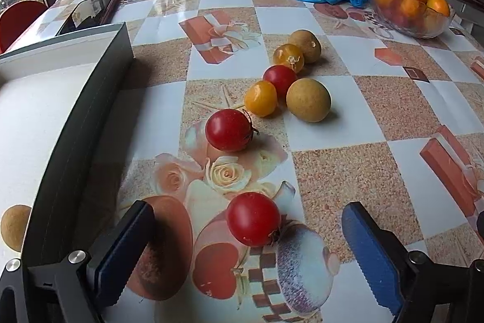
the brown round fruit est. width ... 2.8 cm
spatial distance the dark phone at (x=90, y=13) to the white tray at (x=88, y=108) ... 24.3 cm
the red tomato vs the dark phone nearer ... The red tomato
